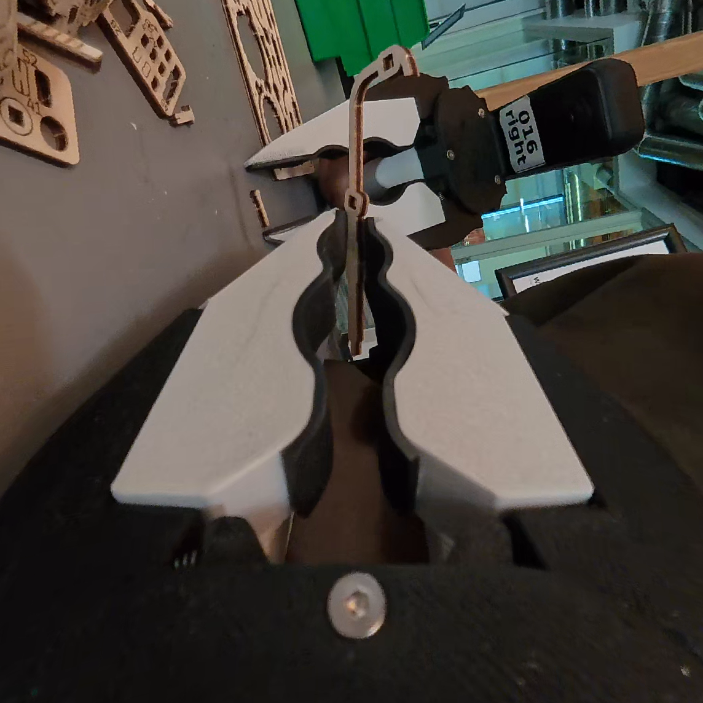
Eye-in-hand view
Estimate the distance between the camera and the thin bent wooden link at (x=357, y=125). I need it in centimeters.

13.1 cm

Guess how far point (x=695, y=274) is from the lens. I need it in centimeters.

33.5 cm

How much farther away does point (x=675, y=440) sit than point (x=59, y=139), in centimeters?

14.6 cm

